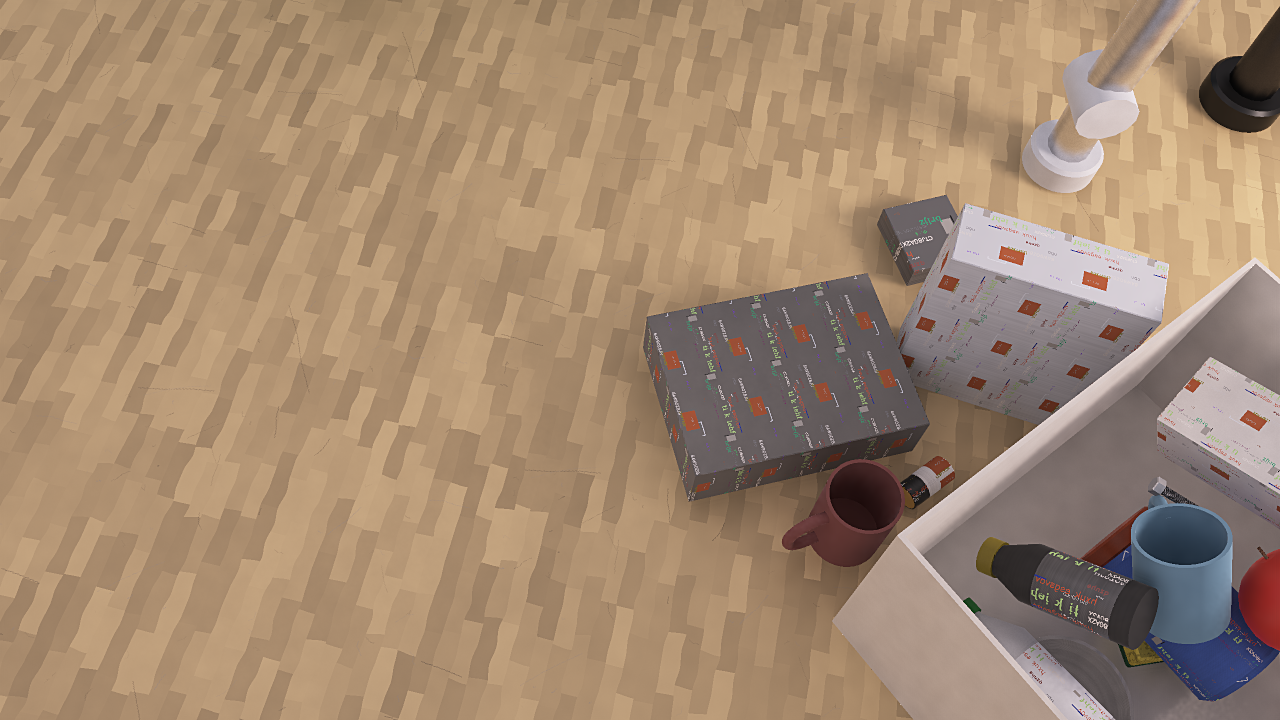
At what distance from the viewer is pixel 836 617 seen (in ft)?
3.165

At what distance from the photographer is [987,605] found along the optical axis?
38.97 inches

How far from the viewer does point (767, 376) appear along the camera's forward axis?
3.341 feet

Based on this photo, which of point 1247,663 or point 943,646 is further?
point 1247,663

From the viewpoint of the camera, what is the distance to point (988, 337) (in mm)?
986

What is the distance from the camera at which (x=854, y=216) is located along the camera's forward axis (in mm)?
1184

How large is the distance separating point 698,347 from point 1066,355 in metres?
0.318

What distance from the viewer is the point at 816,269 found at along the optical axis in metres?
1.149

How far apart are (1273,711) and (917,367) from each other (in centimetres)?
41.4

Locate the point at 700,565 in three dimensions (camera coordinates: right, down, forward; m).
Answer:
(0.053, 0.180, 0.995)

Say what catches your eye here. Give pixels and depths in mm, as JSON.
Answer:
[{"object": "mug", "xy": [1184, 587], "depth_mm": 817}]

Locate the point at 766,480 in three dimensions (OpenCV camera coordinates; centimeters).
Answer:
(11.4, 10.9, 102.6)

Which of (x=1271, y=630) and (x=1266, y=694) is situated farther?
(x=1266, y=694)

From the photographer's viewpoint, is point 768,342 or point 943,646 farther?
point 768,342

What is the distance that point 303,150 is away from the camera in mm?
1184

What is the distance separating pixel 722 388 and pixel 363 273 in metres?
0.379

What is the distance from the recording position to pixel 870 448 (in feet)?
3.353

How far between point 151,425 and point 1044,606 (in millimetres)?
779
